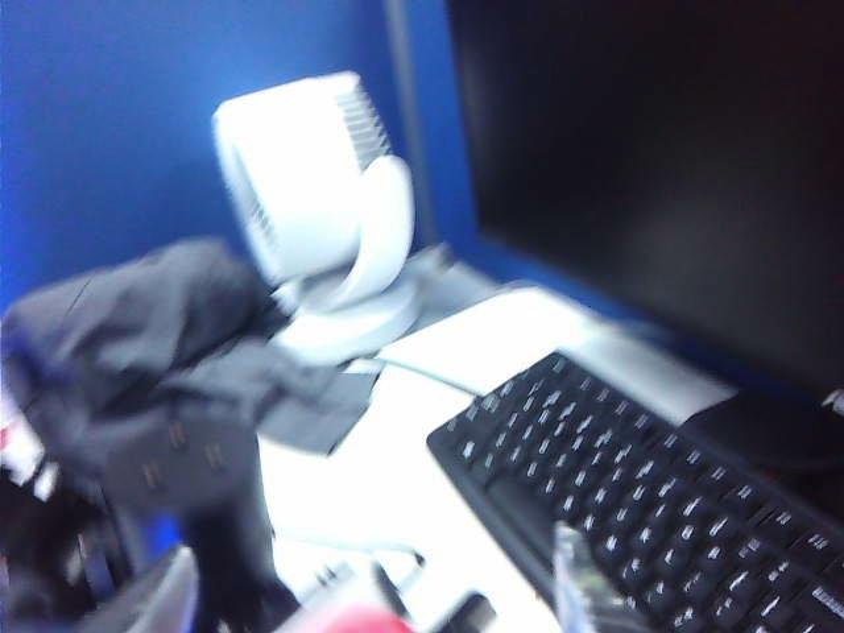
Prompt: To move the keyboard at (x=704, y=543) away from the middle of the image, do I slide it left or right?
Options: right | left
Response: right

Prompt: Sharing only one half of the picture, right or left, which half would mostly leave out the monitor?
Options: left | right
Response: left

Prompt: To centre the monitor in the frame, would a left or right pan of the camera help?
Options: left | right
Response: right

